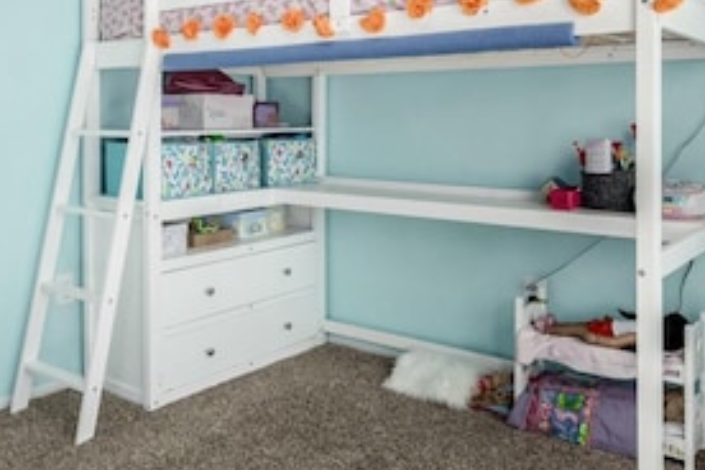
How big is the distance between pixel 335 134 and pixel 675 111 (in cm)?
141

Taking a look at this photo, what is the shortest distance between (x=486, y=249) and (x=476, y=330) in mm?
339

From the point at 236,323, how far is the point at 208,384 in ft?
0.88

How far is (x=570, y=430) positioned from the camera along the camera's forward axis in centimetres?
281

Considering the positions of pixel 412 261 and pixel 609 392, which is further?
pixel 412 261

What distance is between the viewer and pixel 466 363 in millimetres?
3309

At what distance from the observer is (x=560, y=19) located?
195cm

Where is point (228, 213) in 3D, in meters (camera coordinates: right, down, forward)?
(-0.53, -0.10, 3.32)

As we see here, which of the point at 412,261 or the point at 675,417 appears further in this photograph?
the point at 412,261

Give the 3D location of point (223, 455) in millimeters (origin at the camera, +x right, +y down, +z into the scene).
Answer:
(-416, 681, 2547)

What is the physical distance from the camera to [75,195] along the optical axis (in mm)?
3032

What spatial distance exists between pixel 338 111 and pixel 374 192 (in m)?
0.56

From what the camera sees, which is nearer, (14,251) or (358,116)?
(14,251)

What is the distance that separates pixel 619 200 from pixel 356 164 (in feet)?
4.27

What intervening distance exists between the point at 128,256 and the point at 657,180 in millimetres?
1856

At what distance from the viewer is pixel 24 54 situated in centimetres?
272

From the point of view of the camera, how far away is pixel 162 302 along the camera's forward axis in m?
2.86

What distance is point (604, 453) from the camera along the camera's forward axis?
9.00 feet

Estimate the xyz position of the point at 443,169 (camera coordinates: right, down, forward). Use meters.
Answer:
(0.36, -0.28, 3.37)

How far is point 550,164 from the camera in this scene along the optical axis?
3.13 m

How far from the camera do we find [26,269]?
2861 millimetres
